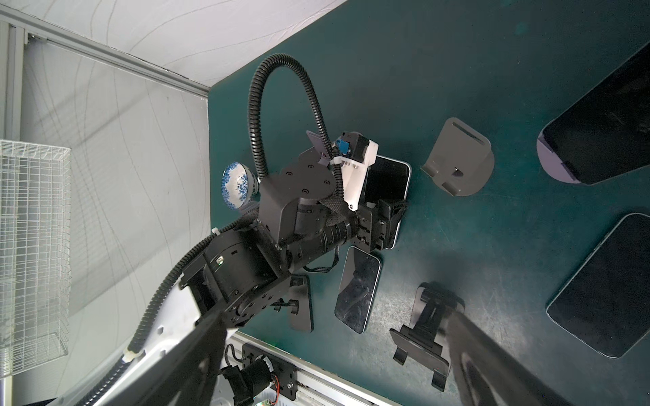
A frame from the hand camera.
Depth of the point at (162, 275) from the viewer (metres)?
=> 0.669
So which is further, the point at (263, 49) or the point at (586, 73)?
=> point at (263, 49)
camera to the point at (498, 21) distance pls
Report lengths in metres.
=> 0.332
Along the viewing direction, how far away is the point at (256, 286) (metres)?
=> 0.201
